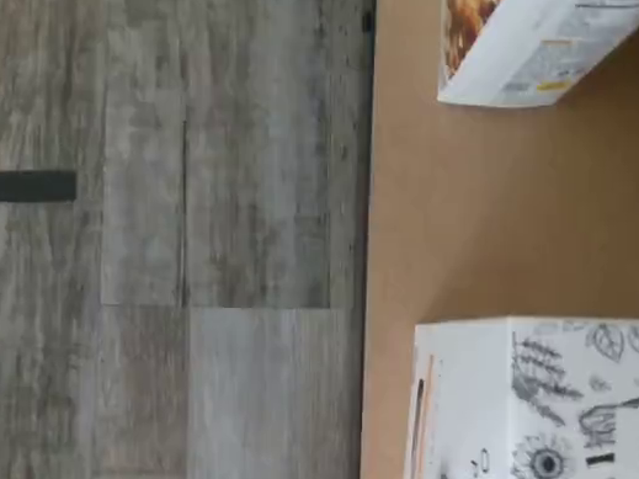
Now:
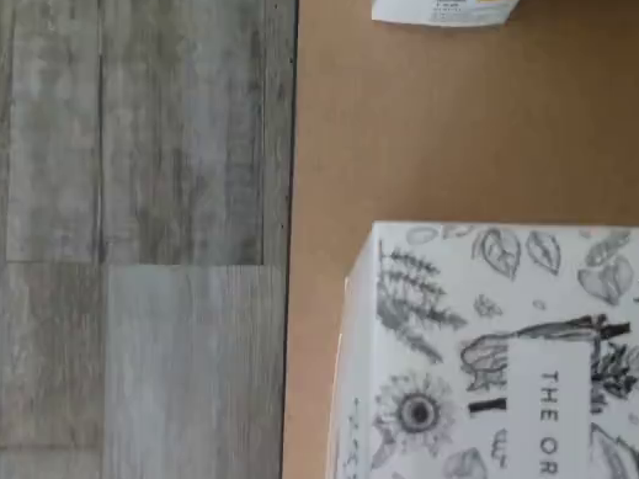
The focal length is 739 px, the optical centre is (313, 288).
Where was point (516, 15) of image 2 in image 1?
[565, 98]
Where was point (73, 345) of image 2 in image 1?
[159, 380]
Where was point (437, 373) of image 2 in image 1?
[561, 434]
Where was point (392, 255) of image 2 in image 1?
[523, 343]
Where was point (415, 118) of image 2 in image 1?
[475, 186]
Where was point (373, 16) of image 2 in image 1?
[439, 98]
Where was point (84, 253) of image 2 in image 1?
[169, 297]
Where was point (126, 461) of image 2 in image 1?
out of view
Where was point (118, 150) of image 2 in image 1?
[200, 205]
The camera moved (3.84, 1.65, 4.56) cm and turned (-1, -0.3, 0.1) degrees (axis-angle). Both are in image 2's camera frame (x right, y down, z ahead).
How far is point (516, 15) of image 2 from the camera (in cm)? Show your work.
In image 1: (565, 98)
Lens distortion: small
Corrected for the turn = (565, 98) rotated by (1, 0.3, -0.1) degrees = (570, 83)
Parallax in y = 83 − 15 = 68 px
Pixels from centre = 83 − 288 = -205 px
Depth = (focal length × move down − pixels from centre × move ahead) ÷ parallax = (739 × 1.65 − (-205) × 4.56) ÷ 68 = (1219.35 − (-934.8)) ÷ 68 = 2154.15 ÷ 68 = 31.7 cm
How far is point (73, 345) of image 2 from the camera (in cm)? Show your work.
In image 1: (159, 380)
Lens distortion: small
Corrected for the turn = (159, 380) rotated by (1, 0.3, -0.1) degrees = (163, 367)
Parallax in x = 163 − 73 = 90 px
Pixels from centre = 163 − 313 = -150 px
Depth = (focal length × move right − pixels from centre × move ahead) ÷ parallax = (739 × 3.84 − (-150) × 4.56) ÷ 90 = (2837.76 − (-684)) ÷ 90 = 3521.76 ÷ 90 = 39.1 cm
